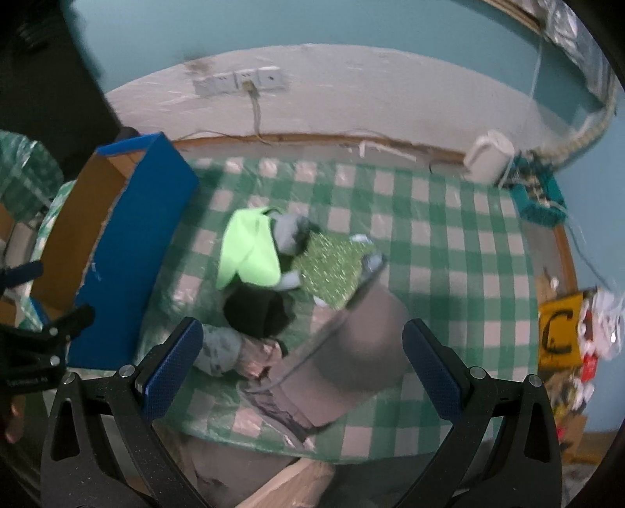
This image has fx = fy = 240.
Query: Need to know the nearer one: the spot at pixel (199,253) or the spot at pixel (276,50).
Result: spot at pixel (199,253)
Query: does the camera sit more than 35 centimeters from the spot at pixel (127,337)
Result: no
Query: Along the viewing direction, how far away is the spot at pixel (285,326)? In centimetres, please. Number only.
Result: 27
Query: Can you tell how far the spot at pixel (452,197) is from the camera? In centimetres, please. Number only.
Result: 32
Query: Along the viewing direction, how far away is the spot at pixel (350,176)? In centimetres, please. Number only.
Result: 33
Query: i need the depth for the spot at pixel (454,232)
In centimetres, please. Number only.
Result: 31
